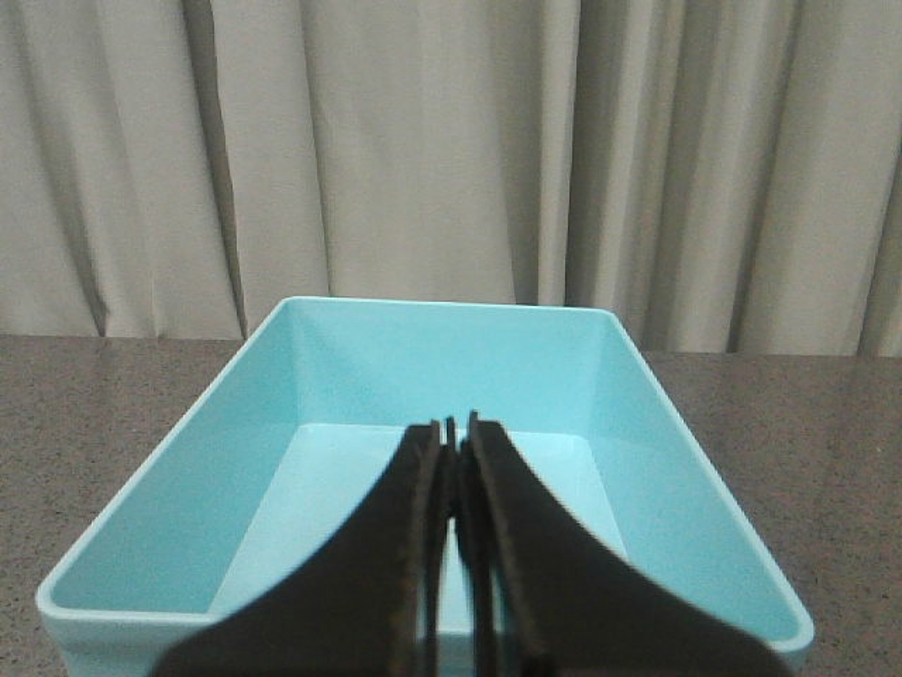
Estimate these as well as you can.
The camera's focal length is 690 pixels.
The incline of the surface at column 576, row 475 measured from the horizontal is 1°.
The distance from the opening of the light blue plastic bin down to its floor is 10.0cm.
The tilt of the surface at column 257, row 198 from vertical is 4°.
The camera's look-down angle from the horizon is 21°.
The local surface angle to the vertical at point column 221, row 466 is 3°.
